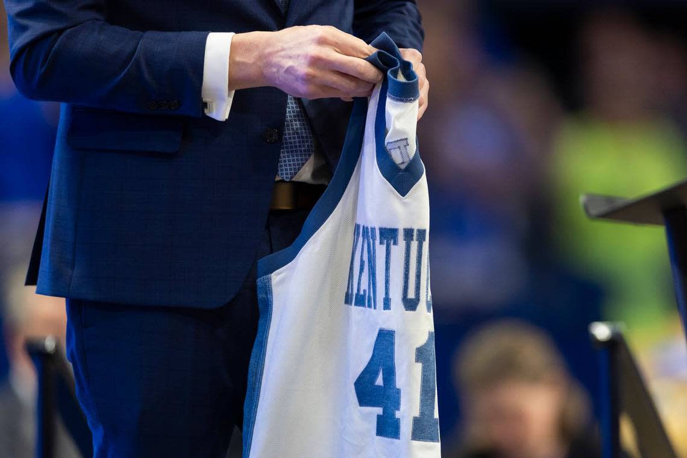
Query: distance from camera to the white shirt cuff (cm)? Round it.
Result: 118
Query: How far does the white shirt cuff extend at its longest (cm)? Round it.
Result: 9
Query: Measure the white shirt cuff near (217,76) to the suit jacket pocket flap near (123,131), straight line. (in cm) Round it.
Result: 12
